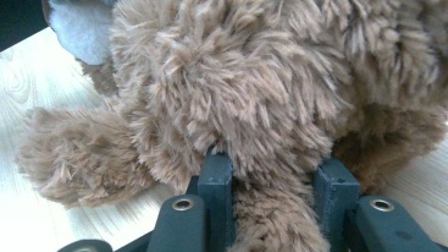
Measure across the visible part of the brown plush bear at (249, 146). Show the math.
True size ≈ 17.5 cm
Opposite edges: (22, 146), (433, 146)
Size in the image = 433 - 22 = 411 px
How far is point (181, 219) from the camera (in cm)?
6.4
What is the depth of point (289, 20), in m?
0.074
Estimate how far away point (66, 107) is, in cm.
24.8
